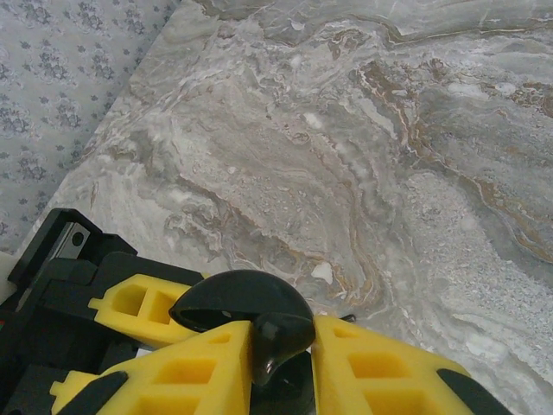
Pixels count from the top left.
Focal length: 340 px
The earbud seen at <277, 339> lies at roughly 3.2 in from the camera.
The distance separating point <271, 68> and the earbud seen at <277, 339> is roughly 17.4 in.
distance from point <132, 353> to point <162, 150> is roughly 15.4 in
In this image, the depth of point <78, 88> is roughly 24.7 in.
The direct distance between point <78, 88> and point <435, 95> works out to 24.3 in.
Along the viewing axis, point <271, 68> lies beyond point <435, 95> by 5.1 in.
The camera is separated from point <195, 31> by 23.8 in.
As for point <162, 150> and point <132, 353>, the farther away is point <162, 150>.
